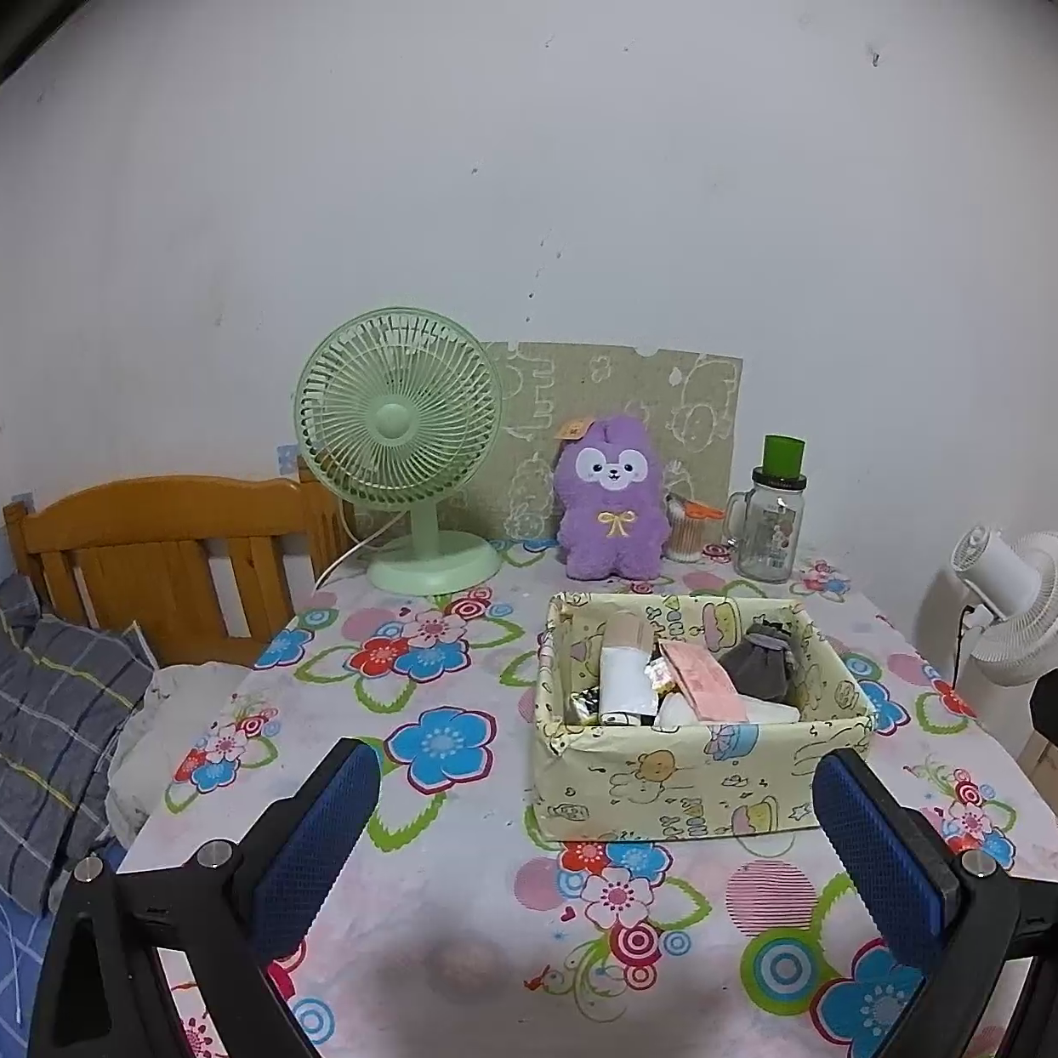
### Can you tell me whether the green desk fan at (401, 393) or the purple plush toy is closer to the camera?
the green desk fan

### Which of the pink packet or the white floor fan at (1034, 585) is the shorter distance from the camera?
the pink packet

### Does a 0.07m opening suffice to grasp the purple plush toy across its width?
no

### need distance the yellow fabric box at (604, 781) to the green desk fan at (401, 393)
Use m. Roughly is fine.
~0.39m

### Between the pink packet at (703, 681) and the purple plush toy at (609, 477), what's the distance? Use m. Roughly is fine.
~0.36m

